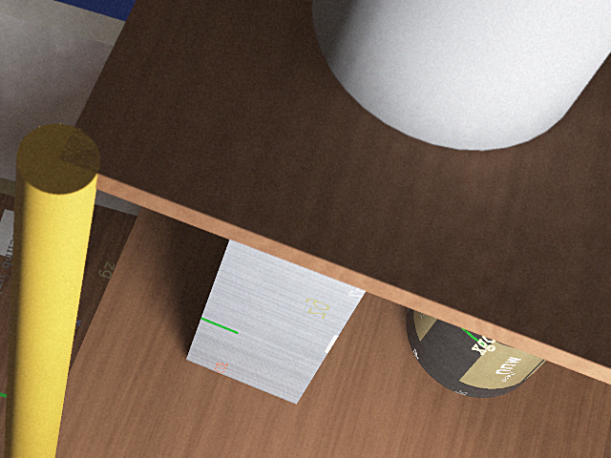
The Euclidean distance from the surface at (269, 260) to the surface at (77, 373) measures 141 millimetres.
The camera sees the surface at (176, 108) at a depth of 355 millimetres.
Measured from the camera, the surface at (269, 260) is 506 millimetres away.
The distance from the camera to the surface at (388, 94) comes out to 358 millimetres.
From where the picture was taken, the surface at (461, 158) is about 368 millimetres away.
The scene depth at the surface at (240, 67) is 366 millimetres.
